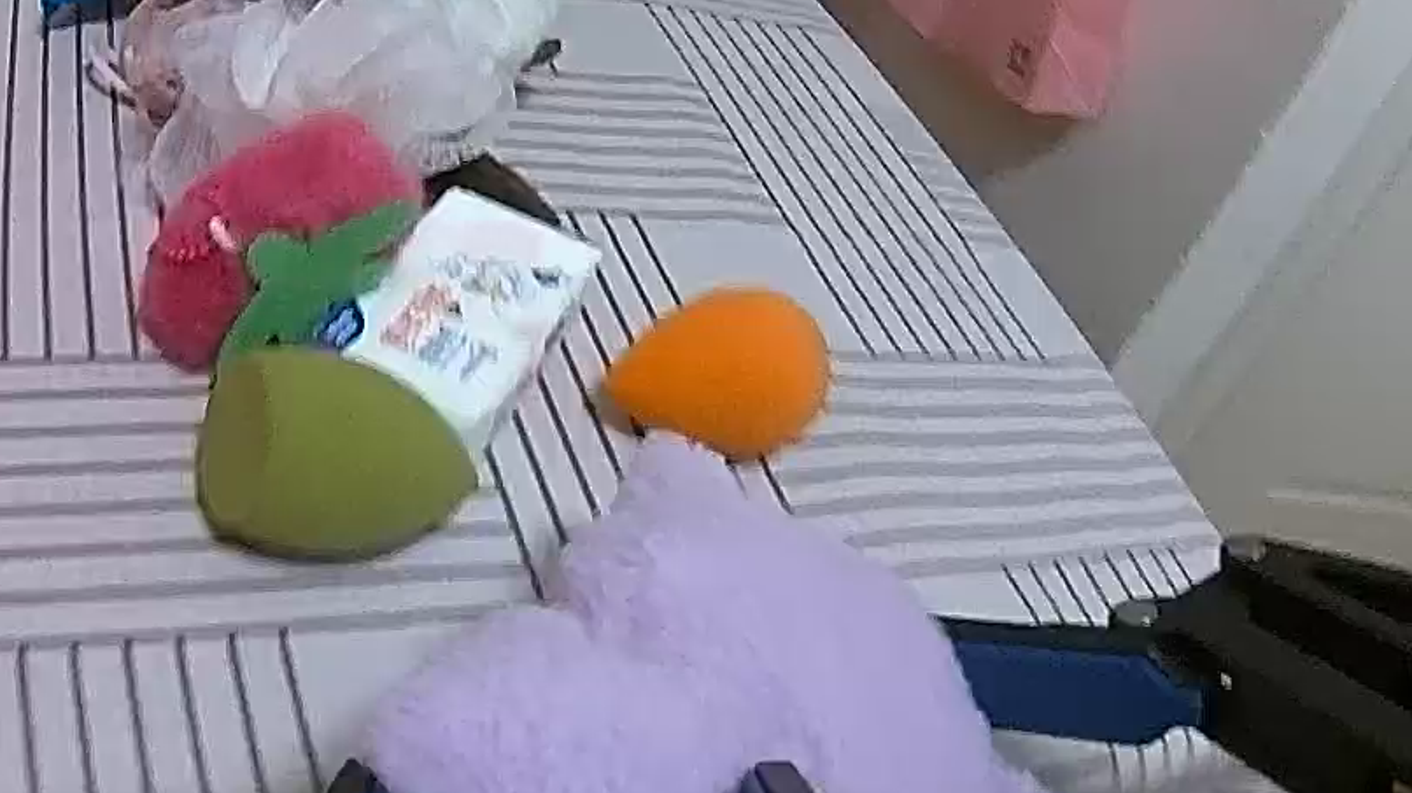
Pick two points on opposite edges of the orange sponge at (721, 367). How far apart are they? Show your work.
Real size ≈ 4.9 cm
Edge pixels: (631, 341), (829, 400)
Size in pixels = √((829 − 631)² + (400 − 341)²) = 207 px
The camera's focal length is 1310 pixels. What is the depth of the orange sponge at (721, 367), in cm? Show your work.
Distance from the camera = focal length × real size / size in pixels = 1310 × 4.9 / 207 = 31.0 cm
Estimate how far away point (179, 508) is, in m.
0.258
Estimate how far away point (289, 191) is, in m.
0.262
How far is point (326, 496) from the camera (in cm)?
24.2
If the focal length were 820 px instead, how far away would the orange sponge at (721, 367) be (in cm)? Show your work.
Distance from the camera = focal length × real size / size in pixels = 820 × 4.9 / 207 = 19.4 cm
